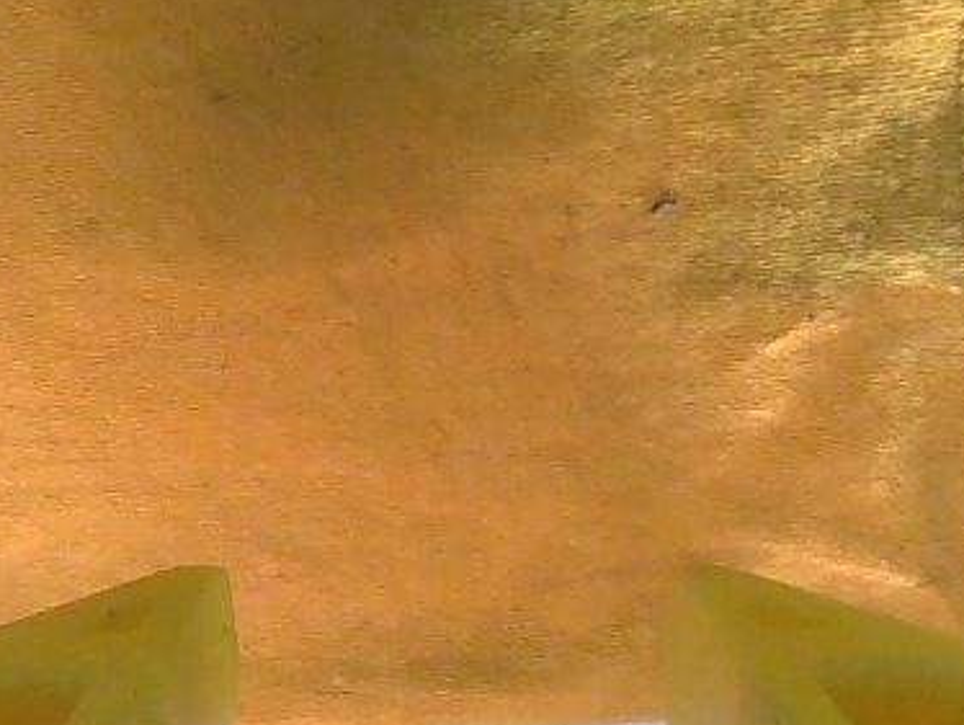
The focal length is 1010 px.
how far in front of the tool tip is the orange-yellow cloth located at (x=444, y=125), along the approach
0.04m
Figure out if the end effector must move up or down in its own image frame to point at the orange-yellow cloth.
Up
